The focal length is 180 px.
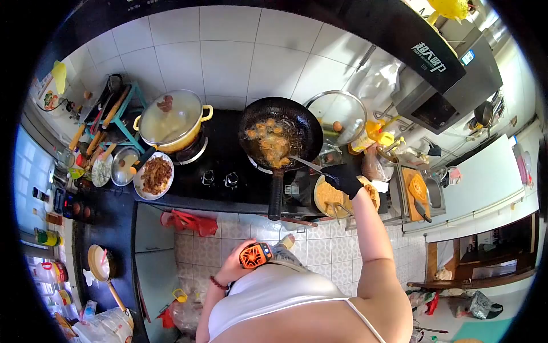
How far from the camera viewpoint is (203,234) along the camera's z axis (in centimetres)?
95.3

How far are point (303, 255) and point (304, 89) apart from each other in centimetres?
130.2

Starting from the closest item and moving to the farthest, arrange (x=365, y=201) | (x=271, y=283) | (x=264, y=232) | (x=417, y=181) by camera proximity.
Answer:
1. (x=271, y=283)
2. (x=365, y=201)
3. (x=417, y=181)
4. (x=264, y=232)

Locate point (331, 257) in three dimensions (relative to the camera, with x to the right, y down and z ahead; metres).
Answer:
(0.442, 0.739, 1.488)

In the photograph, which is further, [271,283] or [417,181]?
[417,181]

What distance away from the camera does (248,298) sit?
0.889ft

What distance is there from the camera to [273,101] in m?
0.69

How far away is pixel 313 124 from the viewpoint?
666 millimetres

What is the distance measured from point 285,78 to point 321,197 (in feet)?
1.89

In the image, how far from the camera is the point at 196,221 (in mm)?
956

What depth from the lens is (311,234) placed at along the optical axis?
1520 millimetres

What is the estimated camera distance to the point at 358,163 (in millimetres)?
956

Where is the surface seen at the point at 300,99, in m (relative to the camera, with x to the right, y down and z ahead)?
(0.074, -0.368, 0.762)

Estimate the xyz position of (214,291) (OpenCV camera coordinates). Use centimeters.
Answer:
(-18.1, 29.1, 35.9)

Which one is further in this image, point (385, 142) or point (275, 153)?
point (385, 142)

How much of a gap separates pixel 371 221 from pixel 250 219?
3.774ft

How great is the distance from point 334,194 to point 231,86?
0.73 metres

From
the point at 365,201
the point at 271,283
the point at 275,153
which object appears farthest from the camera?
the point at 275,153

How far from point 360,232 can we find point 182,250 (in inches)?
52.94

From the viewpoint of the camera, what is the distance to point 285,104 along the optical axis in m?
0.70

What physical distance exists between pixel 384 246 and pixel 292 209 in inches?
18.85

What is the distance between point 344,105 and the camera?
31.33 inches
